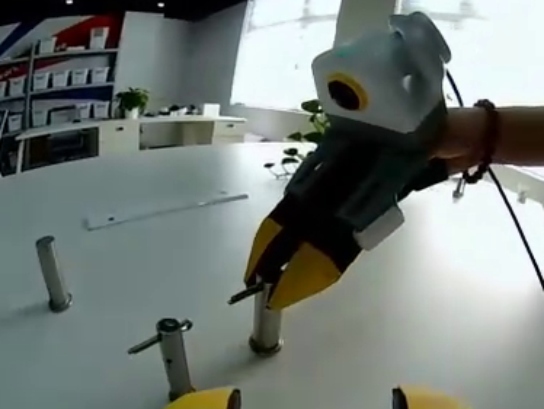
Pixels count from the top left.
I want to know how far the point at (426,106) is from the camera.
6 inches from the camera.
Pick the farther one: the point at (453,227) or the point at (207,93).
The point at (207,93) is farther.
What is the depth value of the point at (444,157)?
Close to 8 inches.
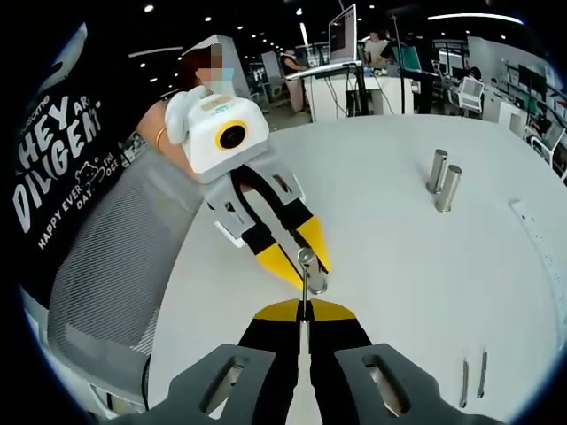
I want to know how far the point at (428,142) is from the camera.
13 inches from the camera.
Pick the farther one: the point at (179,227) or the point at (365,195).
The point at (179,227) is farther.
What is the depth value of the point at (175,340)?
Close to 6 inches.
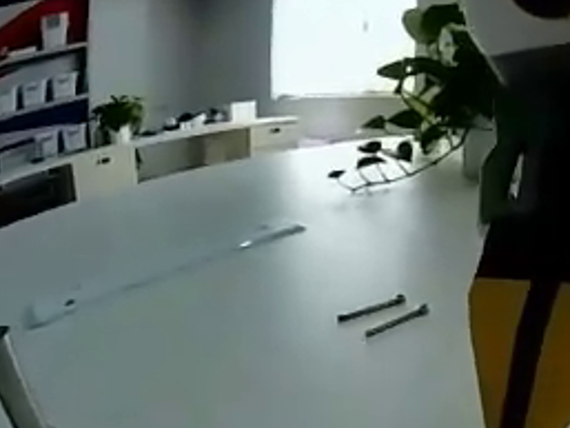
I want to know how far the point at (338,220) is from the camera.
21 inches from the camera.
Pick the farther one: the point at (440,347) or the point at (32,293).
The point at (32,293) is farther.
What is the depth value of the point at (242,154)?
Close to 135 inches.
